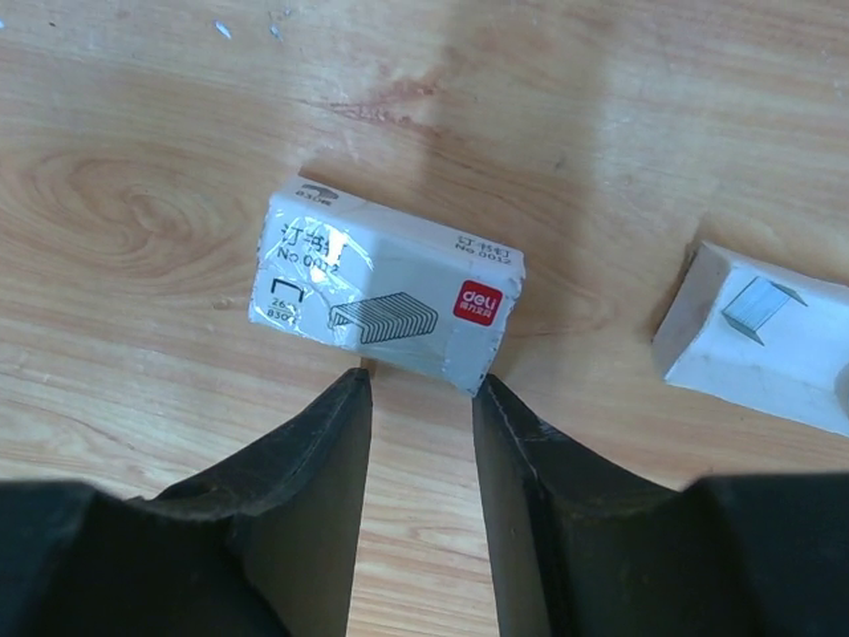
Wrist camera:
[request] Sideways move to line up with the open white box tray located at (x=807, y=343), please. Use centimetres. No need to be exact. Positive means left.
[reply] -9
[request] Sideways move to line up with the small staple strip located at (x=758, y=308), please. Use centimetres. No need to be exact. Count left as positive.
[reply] -8
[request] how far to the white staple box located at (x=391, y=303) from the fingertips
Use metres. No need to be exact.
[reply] 0.04
